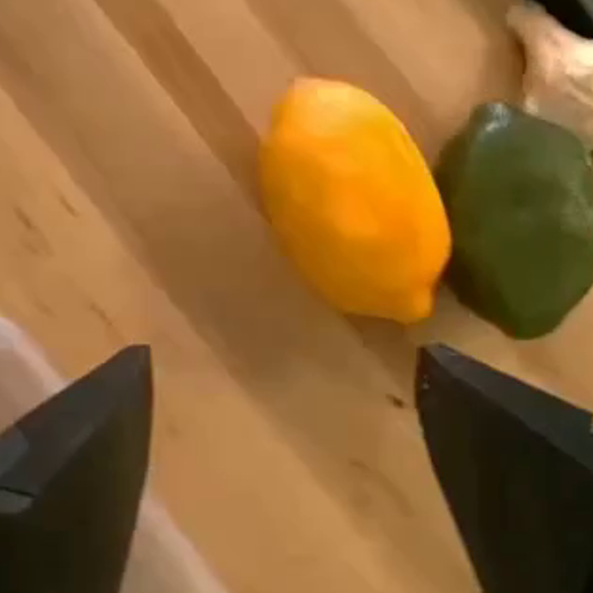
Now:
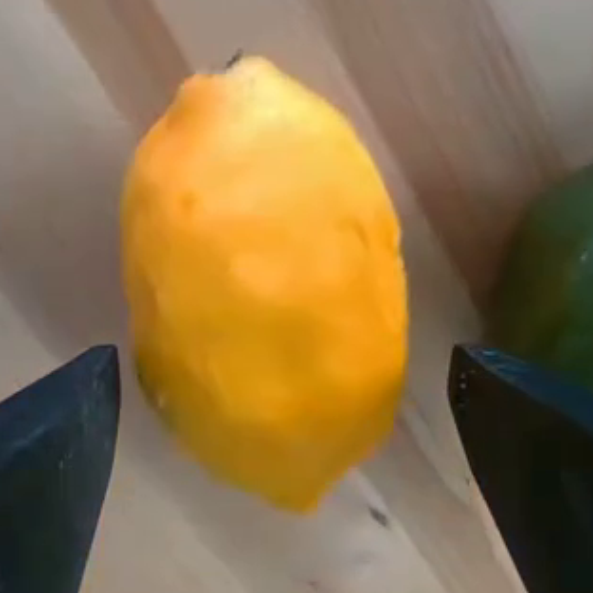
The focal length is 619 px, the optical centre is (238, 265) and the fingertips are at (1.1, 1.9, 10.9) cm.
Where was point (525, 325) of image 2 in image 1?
[454, 205]
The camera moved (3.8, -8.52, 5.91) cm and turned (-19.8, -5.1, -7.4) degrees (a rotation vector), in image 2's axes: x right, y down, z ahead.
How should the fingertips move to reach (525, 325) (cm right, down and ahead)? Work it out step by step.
Match in image 1: (454, 205)
Lens distortion: small
Corrected for the turn = (454, 205) rotated by (19.8, 5.1, 7.4) degrees = (564, 3)
Shift in y = 3 - 325 = -322 px
Pixels from centre = 3 - 265 = -262 px
Depth = (focal length · move down - pixels from centre · move ahead) / shift = (619 · (-8.52) - (-262) · 5.91) / (-322) = (-5273.88 - (-1548.42)) / (-322) = -3725.46 / (-322) = 11.6 cm
Right of the camera = (x - centre x) · depth / focal length = (525 - 238) · 11.6 / 619 = 5.4 cm
Down from the camera = (y - centre y) · depth / focal length = (325 - 265) · 11.6 / 619 = 1.1 cm
From the fingertips = (right, down, depth) - fingertips = (5.4, 1.1, 11.6) - (1.1, 1.9, 10.9) = (4.3, -0.8, 0.7) cm
If I closed now, would that point be between the fingertips? maybe
